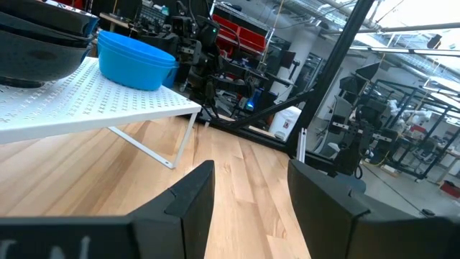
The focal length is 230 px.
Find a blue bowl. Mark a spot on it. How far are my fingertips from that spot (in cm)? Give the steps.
Where the fingertips would meet: at (253, 172), depth ≈ 11.0 cm
Blue bowl: at (142, 75), depth ≈ 33.8 cm
Ahead = object depth - fingertip depth = 33.8 - 11.0 = 22.8 cm
Right of the fingertips ≈ -14.0 cm
Down from the fingertips ≈ -10.0 cm
Distance = sqrt(ahead^2 + right^2 + down^2) = sqrt(22.8^2 + (-14.0)^2 + (-10.0)^2) = 28.6 cm
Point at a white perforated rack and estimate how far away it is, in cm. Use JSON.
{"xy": [82, 103], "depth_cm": 24.6}
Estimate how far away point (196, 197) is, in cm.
7.0
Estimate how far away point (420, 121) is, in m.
4.08
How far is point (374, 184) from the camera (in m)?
3.68
